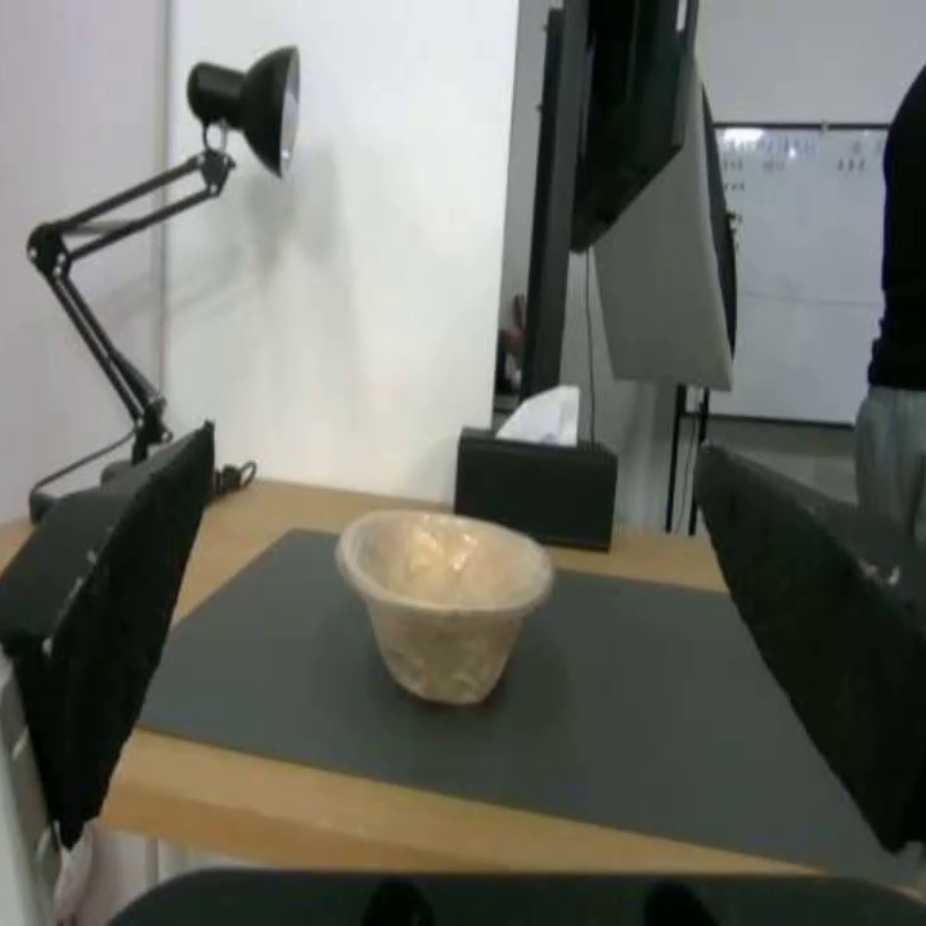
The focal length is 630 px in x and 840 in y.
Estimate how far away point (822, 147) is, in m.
2.60
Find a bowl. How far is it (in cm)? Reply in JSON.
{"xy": [436, 621], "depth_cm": 36.1}
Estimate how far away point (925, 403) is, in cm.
116.9
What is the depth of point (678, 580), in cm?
68.6
